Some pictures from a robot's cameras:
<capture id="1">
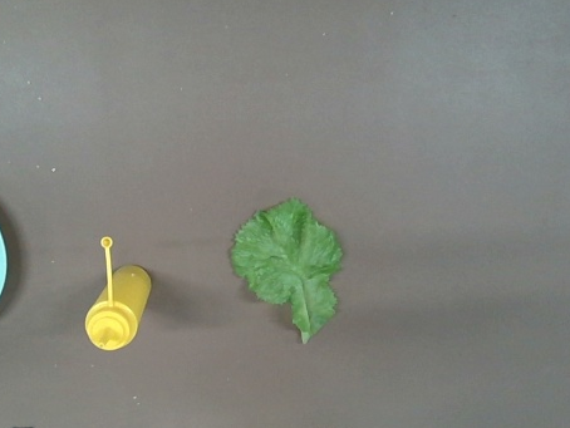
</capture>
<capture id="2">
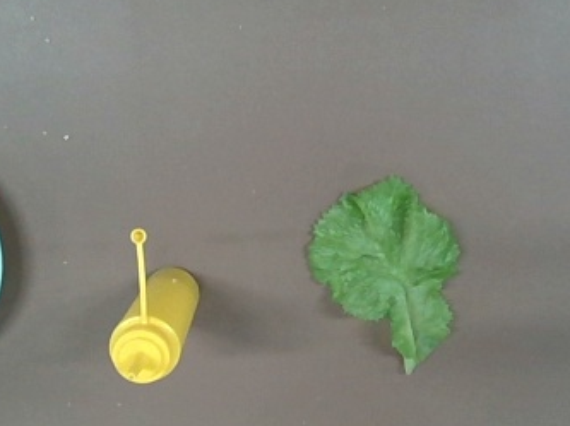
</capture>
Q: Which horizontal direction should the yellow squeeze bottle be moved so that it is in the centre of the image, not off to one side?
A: right
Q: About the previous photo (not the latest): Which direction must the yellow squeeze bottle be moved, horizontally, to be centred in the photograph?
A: right
